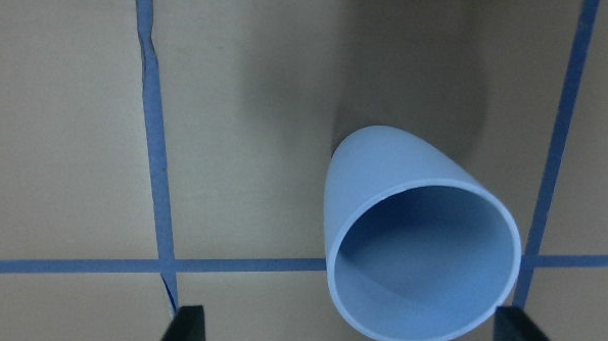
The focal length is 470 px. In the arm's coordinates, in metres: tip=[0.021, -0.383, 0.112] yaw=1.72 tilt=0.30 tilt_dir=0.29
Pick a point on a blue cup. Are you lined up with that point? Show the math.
Blue cup: at (423, 243)
Going straight down, the gripper lands at: (322, 176)
Offset right in the picture: about 0.051 m
Offset up in the picture: about -0.029 m
Picture right, in the arm's axes = (cos(yaw), sin(yaw)) = (cos(1.72), sin(1.72)) = (-0.149, 0.989)
Picture up, in the arm's axes = (-sin(yaw), cos(yaw)) = (-0.989, -0.149)
Move = offset right * picture right + offset up * picture up = 0.051 * (-0.149, 0.989) + (-0.029) * (-0.989, -0.149) = (0.021, 0.055) m
Goal = tip + move = (0.021, -0.383) + (0.021, 0.055) = (0.042, -0.328) m
Distance to move = sqrt(0.021^2 + 0.055^2) = 0.059 m
Lined up (within 0.02 m)? 0.059 >= 0.02, so no
